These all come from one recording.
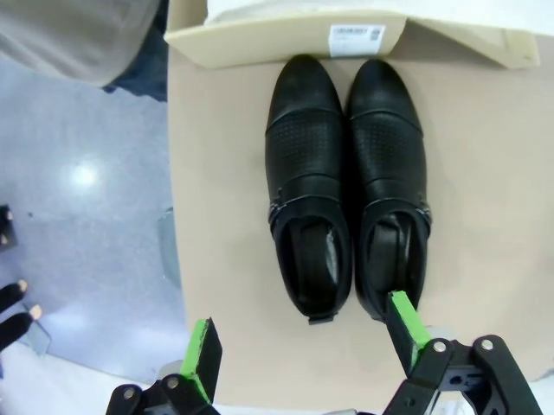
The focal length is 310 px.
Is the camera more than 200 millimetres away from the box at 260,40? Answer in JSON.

{"answer": true}

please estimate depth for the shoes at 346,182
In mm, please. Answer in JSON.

{"answer_mm": 286}

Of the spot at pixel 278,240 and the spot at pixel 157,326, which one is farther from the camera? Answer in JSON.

{"answer": "spot at pixel 157,326"}

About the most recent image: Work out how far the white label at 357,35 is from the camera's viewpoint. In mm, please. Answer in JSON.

{"answer_mm": 251}

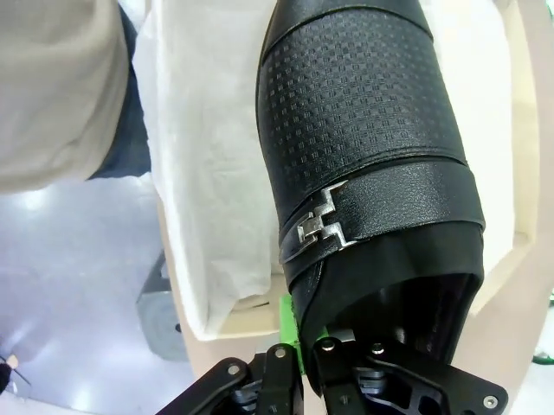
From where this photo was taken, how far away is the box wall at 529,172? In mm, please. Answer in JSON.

{"answer_mm": 311}

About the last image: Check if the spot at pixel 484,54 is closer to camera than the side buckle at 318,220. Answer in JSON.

{"answer": false}

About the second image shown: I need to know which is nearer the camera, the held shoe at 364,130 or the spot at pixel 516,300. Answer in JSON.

{"answer": "held shoe at 364,130"}

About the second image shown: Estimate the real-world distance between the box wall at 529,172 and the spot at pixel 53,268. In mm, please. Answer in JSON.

{"answer_mm": 1764}

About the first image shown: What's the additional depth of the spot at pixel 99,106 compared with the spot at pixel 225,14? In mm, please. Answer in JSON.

{"answer_mm": 1041}

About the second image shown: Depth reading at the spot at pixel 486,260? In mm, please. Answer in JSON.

{"answer_mm": 278}

